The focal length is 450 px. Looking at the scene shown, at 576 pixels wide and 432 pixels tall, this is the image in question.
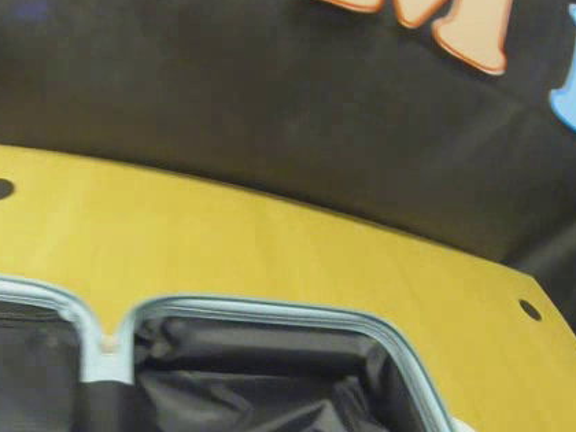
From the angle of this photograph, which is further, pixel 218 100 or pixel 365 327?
pixel 218 100

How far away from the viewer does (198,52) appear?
0.502 metres

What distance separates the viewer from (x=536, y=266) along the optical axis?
0.865 meters

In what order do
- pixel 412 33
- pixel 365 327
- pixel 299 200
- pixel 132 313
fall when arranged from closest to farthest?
pixel 132 313, pixel 365 327, pixel 412 33, pixel 299 200

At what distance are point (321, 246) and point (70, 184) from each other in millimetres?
336

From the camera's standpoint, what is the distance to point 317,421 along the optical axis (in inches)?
11.75

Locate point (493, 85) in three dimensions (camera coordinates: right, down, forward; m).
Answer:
(0.318, -0.239, 0.593)

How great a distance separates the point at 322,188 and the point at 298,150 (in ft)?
0.275

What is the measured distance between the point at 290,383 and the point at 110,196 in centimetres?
33.7

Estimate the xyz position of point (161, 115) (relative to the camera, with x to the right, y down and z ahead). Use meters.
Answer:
(-0.156, -0.154, 0.548)

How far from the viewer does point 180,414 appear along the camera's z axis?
0.843ft

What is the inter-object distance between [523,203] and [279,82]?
0.518 metres

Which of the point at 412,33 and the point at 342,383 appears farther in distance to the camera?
the point at 412,33

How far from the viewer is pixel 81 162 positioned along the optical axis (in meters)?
0.557

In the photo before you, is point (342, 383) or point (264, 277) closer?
point (342, 383)

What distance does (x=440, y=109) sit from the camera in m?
0.608

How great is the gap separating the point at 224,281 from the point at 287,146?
26.2cm

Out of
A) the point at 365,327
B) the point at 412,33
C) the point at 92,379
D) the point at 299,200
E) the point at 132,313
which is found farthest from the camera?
the point at 299,200

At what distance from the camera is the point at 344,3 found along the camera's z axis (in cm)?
49.0

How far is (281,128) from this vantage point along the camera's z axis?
593mm

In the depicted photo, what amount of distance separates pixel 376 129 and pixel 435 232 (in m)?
0.261

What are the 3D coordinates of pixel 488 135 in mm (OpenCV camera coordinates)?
(326, -162, 648)

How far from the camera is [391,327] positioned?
33.9cm
